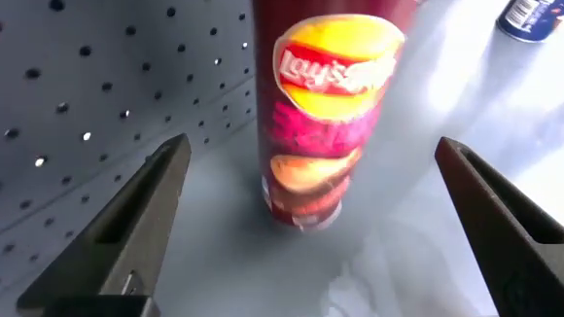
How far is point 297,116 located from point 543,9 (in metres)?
0.39

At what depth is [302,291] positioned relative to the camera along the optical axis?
224 millimetres

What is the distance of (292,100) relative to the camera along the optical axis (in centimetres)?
13.9

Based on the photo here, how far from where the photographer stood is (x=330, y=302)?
21.9cm

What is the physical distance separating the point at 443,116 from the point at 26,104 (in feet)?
1.10

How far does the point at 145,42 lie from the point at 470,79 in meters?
0.33

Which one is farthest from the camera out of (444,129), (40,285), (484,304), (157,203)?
(444,129)

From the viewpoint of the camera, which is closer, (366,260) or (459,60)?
(366,260)

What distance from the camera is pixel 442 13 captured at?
422 mm

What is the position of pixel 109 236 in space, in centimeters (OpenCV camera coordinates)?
(-4.4, 2.0, 8.2)

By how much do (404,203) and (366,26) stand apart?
7.43 inches

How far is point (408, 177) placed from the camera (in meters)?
0.28

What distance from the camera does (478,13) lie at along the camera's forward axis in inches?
16.62

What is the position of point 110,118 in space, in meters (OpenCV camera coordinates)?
(-0.116, -0.027, 0.219)

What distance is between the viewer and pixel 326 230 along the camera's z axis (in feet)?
0.82

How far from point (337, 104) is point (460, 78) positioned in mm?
287

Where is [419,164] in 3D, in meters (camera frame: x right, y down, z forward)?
(0.126, 0.006, 0.282)

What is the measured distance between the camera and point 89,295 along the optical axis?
0.07 metres

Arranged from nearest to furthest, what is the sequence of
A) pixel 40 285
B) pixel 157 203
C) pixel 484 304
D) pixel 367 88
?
1. pixel 40 285
2. pixel 157 203
3. pixel 367 88
4. pixel 484 304

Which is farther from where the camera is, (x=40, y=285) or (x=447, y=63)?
(x=447, y=63)

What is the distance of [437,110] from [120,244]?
0.32 m

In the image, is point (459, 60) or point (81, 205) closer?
point (81, 205)

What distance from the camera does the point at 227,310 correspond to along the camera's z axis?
0.22m
